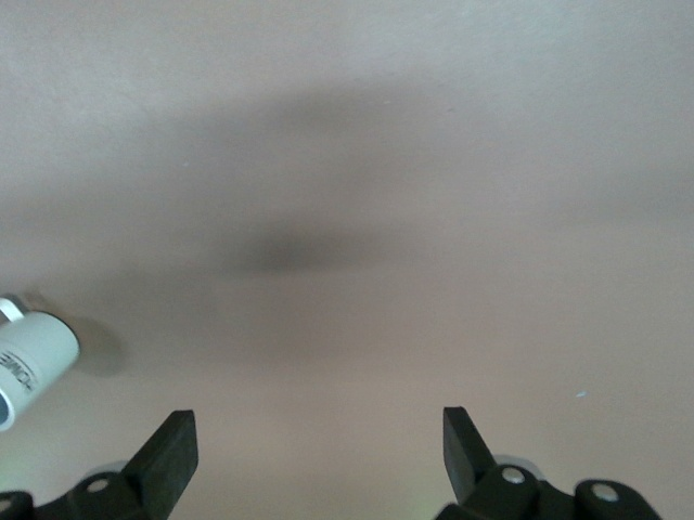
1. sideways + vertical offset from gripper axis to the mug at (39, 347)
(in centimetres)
Move the gripper 31.6 centimetres to the left and 6.3 centimetres down.
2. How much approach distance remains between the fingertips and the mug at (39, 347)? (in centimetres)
27.6 centimetres from the fingertips.
